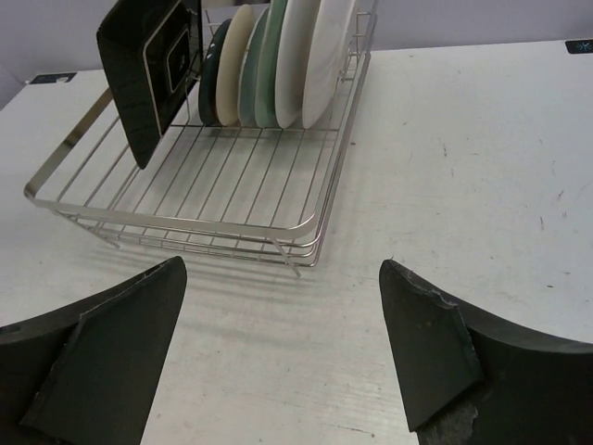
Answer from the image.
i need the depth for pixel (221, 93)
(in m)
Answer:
0.426 meters.
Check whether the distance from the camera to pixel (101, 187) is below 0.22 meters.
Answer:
No.
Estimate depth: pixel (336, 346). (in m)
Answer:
0.325 meters.
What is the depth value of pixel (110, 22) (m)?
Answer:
0.307 meters.
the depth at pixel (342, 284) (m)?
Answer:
0.359 meters.
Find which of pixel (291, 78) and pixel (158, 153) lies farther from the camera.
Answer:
Pixel (158, 153).
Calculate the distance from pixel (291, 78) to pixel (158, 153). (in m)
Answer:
0.263 meters.
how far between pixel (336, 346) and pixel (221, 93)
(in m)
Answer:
0.309 meters.
